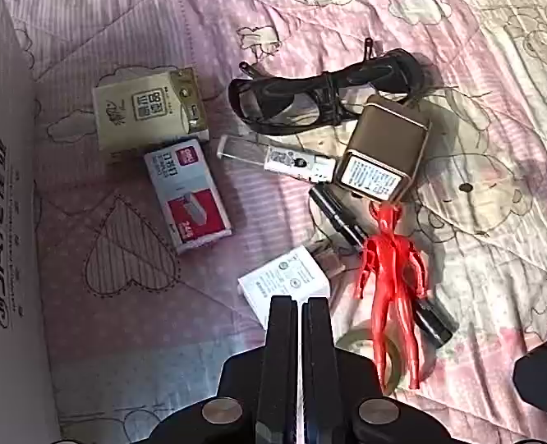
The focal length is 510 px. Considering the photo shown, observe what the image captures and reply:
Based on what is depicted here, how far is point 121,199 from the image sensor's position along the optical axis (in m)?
0.324

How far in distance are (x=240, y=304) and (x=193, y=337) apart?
0.117ft

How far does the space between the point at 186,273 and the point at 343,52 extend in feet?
0.704

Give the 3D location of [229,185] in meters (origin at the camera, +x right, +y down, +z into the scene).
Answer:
(-0.029, -0.024, 0.334)

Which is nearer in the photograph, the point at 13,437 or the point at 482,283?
the point at 13,437

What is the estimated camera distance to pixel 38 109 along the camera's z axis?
34.4 centimetres

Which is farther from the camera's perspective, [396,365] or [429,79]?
[429,79]

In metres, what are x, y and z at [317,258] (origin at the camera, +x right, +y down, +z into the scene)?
(0.028, 0.024, 0.319)

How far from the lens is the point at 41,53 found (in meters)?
0.363

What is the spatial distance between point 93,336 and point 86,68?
204 mm

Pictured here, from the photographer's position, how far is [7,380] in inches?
8.00

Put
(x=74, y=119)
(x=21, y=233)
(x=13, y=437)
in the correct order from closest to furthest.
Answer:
(x=13, y=437)
(x=21, y=233)
(x=74, y=119)

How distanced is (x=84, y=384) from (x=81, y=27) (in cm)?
27.8

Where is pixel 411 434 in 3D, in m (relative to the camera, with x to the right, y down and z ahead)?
(0.021, 0.034, 0.072)

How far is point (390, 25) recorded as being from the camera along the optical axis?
0.405m

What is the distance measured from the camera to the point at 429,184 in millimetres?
347

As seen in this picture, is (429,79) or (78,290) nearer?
(78,290)

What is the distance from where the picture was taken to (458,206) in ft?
1.127

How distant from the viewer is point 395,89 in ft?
1.156

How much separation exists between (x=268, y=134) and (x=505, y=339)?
0.217 m

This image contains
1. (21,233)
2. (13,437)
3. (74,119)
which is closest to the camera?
(13,437)

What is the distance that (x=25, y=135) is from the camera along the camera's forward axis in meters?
0.311

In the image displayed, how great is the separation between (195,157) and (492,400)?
25.2 cm
